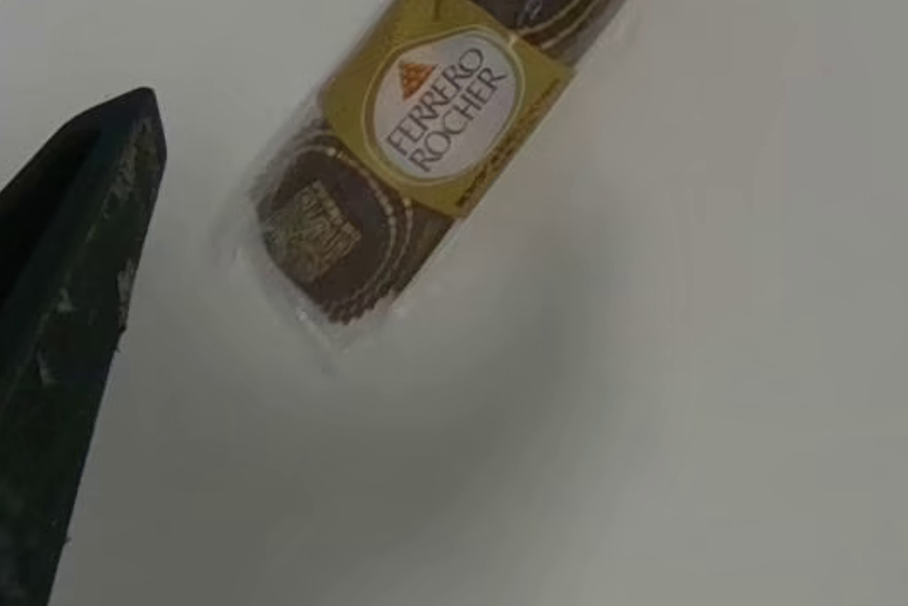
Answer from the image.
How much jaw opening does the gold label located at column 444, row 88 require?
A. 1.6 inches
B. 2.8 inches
A
